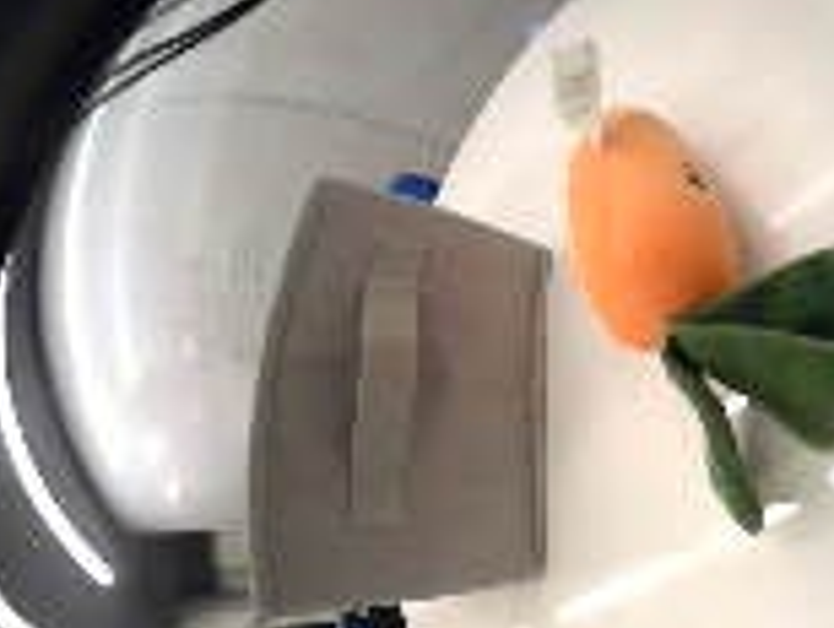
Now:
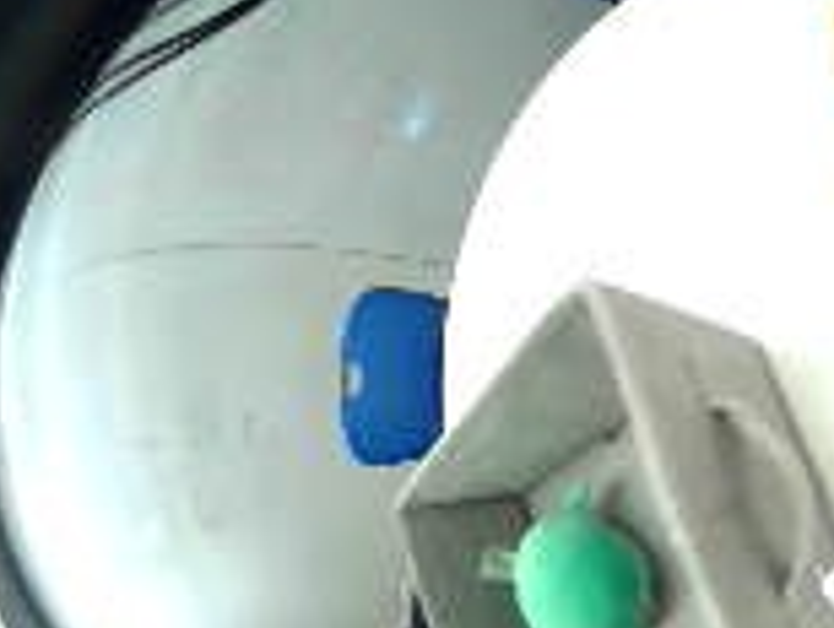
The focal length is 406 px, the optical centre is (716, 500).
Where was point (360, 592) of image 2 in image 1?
hidden
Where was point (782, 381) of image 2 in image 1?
[550, 294]
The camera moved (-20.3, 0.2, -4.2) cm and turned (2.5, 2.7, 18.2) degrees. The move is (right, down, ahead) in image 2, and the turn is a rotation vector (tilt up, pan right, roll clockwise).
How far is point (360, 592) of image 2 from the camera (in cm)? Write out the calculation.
Same point in image 1: hidden, so can't triangulate
Depth ≈ 263.5 cm
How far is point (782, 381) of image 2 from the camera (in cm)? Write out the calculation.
Same point in image 1: (550, 294)
Lens distortion: too large to triangulate
Depth ≈ 28.1 cm
